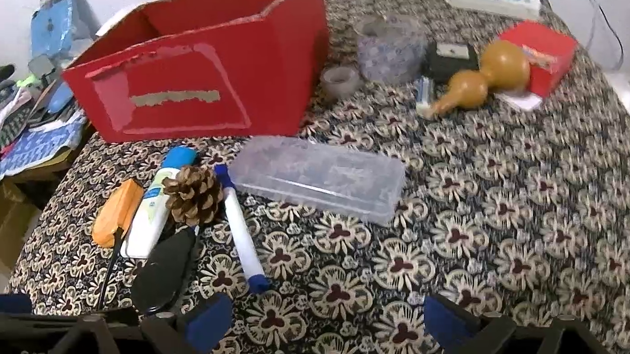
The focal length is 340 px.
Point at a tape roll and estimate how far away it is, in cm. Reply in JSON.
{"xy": [341, 82], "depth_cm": 34.0}
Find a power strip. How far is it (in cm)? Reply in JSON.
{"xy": [492, 3], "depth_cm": 43.2}
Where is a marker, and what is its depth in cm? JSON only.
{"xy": [241, 228], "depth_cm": 25.2}
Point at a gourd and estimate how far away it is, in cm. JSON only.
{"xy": [487, 79], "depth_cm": 29.4}
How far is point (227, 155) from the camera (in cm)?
32.1
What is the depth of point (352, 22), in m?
0.48
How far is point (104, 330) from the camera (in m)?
0.07
